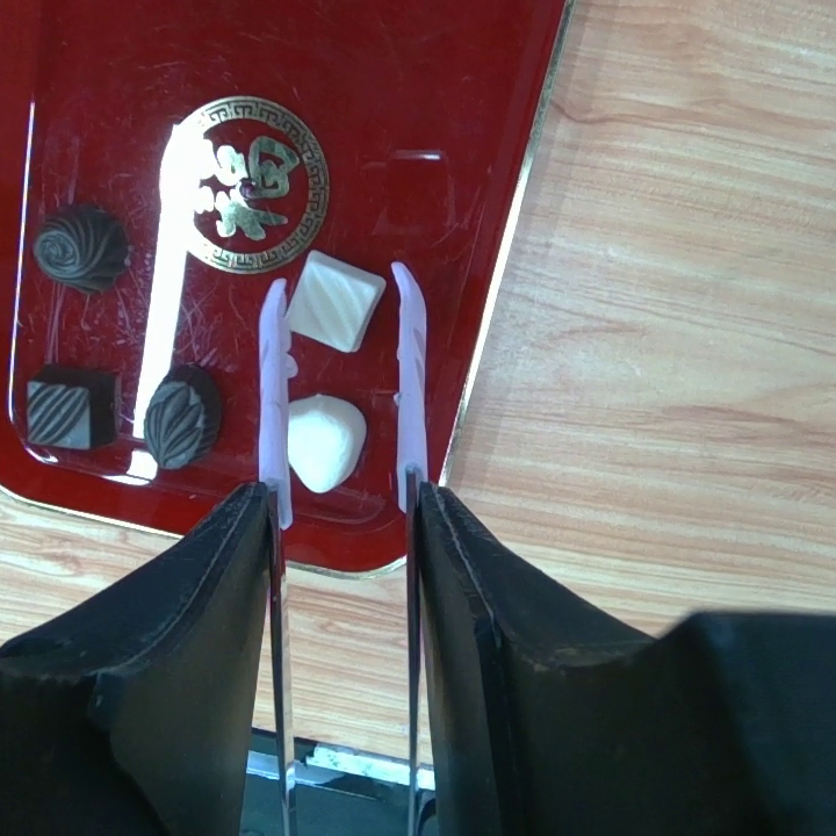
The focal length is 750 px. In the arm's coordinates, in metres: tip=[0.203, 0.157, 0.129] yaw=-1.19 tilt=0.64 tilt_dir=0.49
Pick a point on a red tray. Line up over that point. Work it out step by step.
Red tray: at (427, 105)
Spot straight below the gripper: (367, 386)
Offset right in the image: about 0.020 m
Offset up in the image: about 0.090 m
Image right, in the arm's axes = (cos(yaw), sin(yaw)) = (cos(-1.19), sin(-1.19)) = (0.372, -0.928)
Image up, in the arm's axes = (-sin(yaw), cos(yaw)) = (0.928, 0.372)
Move = offset right * image right + offset up * image up = 0.020 * (0.372, -0.928) + 0.090 * (0.928, 0.372) = (0.091, 0.015) m
New position = tip + move = (0.203, 0.157) + (0.091, 0.015) = (0.294, 0.172) m
Length of the move = sqrt(0.091^2 + 0.015^2) = 0.092 m
Lined up to begin with (within 0.02 m)? 0.092 >= 0.02, so no
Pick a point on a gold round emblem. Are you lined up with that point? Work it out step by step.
Gold round emblem: at (249, 184)
Spot straight below the gripper: (367, 386)
Offset right in the image: about -0.037 m
Offset up in the image: about 0.068 m
Image right, in the arm's axes = (cos(yaw), sin(yaw)) = (cos(-1.19), sin(-1.19)) = (0.372, -0.928)
Image up, in the arm's axes = (-sin(yaw), cos(yaw)) = (0.928, 0.372)
Move = offset right * image right + offset up * image up = -0.037 * (0.372, -0.928) + 0.068 * (0.928, 0.372) = (0.049, 0.060) m
New position = tip + move = (0.203, 0.157) + (0.049, 0.060) = (0.252, 0.217) m
Length of the move = sqrt(0.049^2 + 0.060^2) = 0.077 m
Lined up (within 0.02 m)? 0.077 >= 0.02, so no
